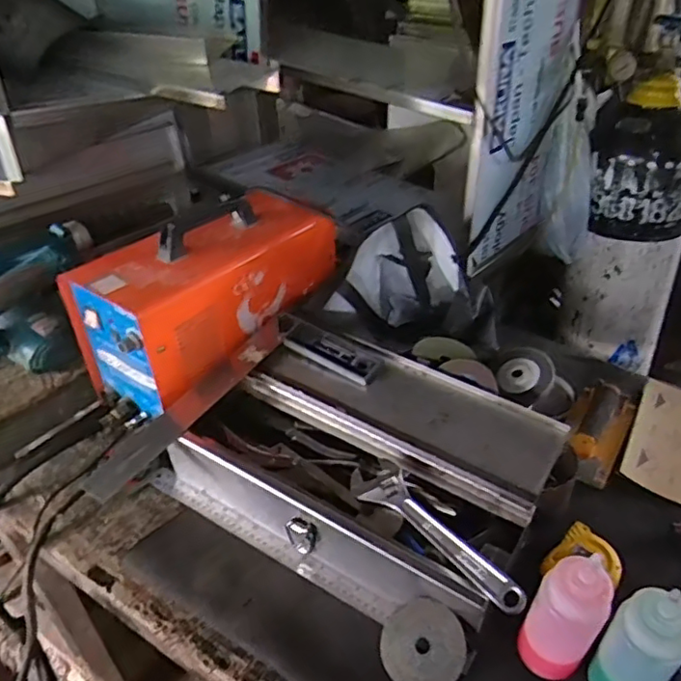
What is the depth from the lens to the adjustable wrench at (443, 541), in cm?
65.6
